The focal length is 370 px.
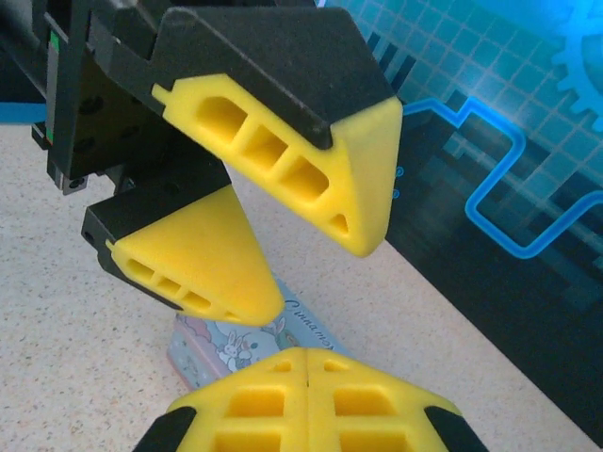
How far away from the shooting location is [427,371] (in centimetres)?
52.1

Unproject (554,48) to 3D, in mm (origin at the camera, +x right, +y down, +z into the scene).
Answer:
(346, -250, 502)

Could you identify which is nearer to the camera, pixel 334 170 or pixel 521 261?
pixel 334 170

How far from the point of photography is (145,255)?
0.127 metres

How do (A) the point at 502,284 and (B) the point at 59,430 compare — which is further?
(A) the point at 502,284

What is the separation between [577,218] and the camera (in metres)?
0.520

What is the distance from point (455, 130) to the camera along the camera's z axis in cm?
61.0

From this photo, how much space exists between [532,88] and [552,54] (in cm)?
4.6

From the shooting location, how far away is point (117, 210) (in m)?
0.130

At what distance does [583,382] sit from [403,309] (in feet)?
0.925

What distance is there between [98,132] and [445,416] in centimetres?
11.1

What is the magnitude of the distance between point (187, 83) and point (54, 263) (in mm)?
430

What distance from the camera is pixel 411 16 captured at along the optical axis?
0.621 metres

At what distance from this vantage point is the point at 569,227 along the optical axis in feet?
1.730

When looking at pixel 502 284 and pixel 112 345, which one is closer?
pixel 112 345

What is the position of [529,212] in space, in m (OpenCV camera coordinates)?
(0.346, -0.027, 0.558)

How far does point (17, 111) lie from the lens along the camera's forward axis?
58.1 centimetres

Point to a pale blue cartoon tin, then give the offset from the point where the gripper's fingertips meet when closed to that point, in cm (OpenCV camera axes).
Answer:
[234,345], offset (-6.6, 7.3, 25.1)
